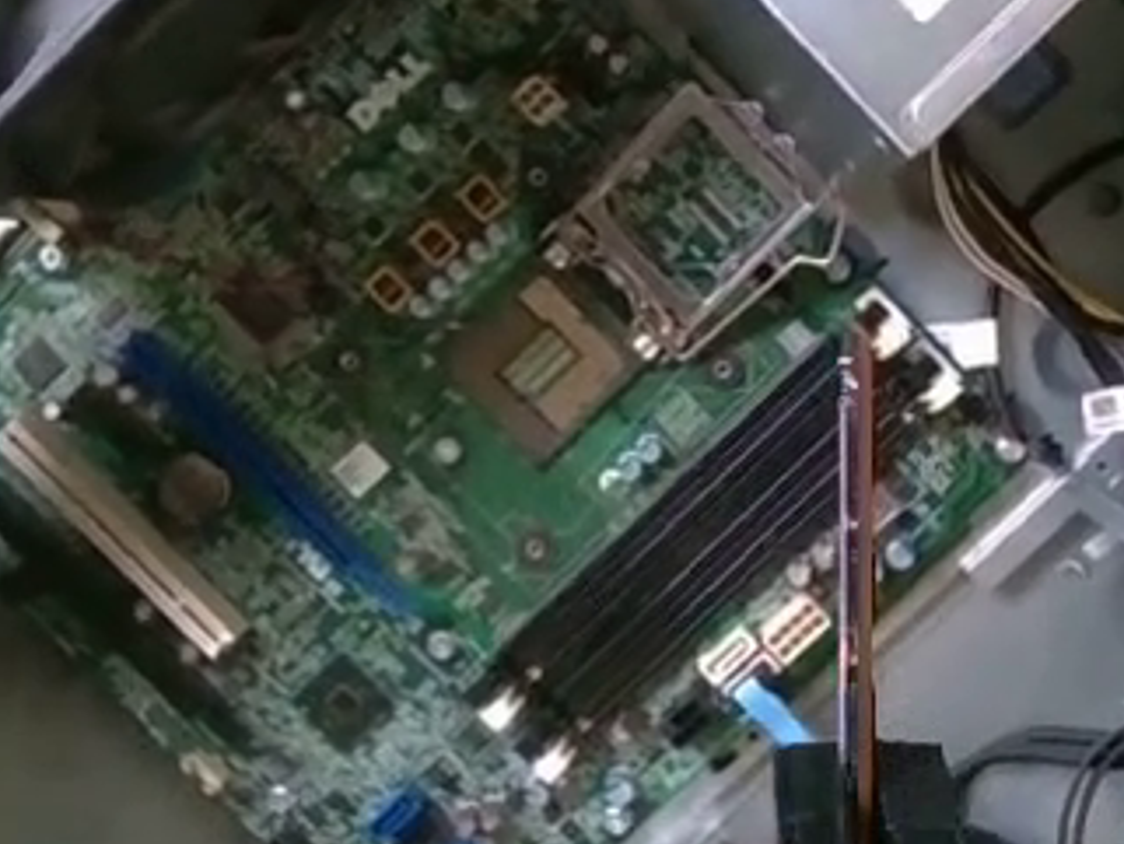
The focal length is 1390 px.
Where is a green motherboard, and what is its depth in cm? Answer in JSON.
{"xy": [362, 418], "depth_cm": 39.5}
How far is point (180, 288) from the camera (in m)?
0.39
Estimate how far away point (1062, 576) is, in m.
0.42
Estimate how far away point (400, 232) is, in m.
0.39
